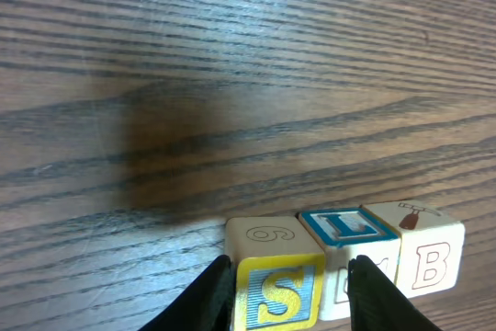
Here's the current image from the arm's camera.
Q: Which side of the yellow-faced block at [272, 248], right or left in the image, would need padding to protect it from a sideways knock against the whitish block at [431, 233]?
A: right
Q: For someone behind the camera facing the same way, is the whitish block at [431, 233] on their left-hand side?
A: no
